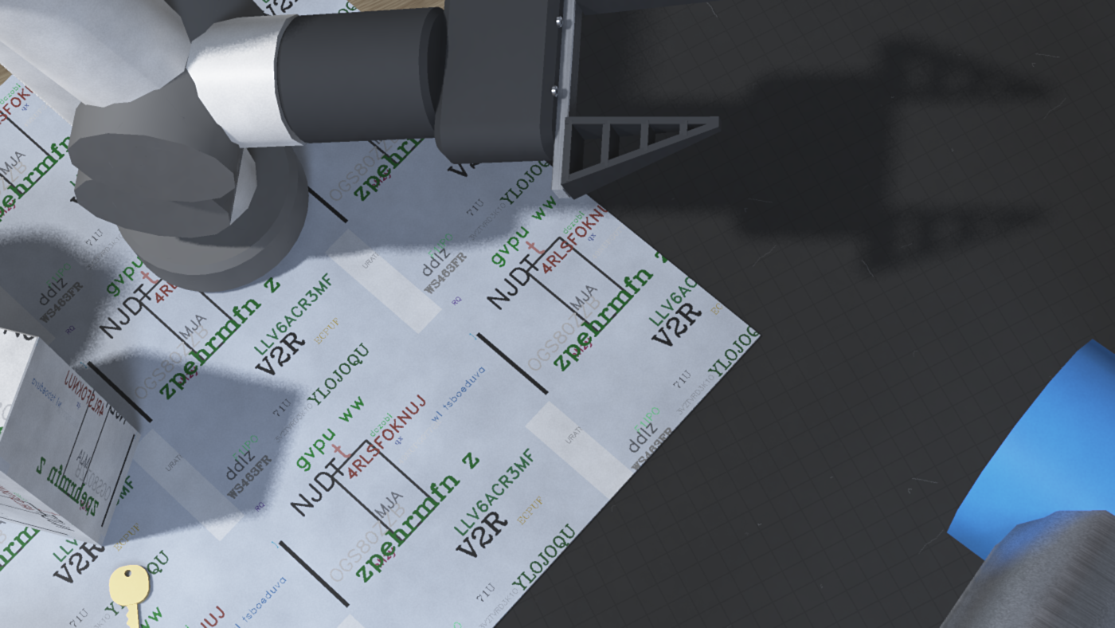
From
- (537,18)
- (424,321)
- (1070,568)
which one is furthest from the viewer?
(424,321)

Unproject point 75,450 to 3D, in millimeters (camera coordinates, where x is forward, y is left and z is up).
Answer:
(1065, 246, -70)

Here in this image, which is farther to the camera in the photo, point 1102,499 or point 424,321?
point 424,321

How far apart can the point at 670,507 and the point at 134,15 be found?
0.38 m

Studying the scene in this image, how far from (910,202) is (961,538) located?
438 millimetres

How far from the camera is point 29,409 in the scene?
100.1 cm

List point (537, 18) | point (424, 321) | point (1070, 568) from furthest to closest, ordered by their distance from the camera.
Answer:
point (424, 321) > point (537, 18) > point (1070, 568)

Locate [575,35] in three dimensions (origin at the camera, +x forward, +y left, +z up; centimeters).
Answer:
(96.0, -0.8, 12.8)

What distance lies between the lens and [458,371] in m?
1.14

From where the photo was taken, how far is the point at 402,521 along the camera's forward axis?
1115mm

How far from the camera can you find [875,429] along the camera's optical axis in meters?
1.10

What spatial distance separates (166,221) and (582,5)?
0.27 m

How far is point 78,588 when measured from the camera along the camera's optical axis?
1.12 m

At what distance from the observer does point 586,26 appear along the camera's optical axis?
1205mm

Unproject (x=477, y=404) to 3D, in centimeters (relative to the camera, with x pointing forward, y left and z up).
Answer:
(113.3, 4.4, -4.9)

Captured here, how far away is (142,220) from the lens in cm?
109.8

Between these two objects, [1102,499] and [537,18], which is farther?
[537,18]

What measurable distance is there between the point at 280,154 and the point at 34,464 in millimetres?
236

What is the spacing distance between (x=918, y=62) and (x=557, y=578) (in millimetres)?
356

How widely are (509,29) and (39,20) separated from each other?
0.21 m

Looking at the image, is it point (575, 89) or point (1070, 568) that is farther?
point (575, 89)

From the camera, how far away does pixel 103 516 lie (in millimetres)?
1120

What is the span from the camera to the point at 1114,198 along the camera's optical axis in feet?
3.72
